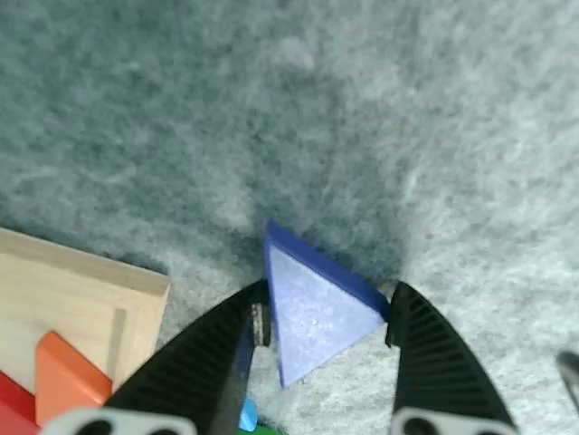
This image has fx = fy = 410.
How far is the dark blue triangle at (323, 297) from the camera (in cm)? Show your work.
Real size ≈ 3.1 cm
Edges: (271, 305), (377, 290)
Size in pixels = √((377 - 271)² + (305 - 290)²) = 107 px
Distance = focal length · real size / size in pixels = 410 · 3.1 / 107 = 11.9 cm
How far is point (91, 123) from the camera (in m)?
0.099
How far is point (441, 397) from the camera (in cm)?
8.2
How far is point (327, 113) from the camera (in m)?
0.096
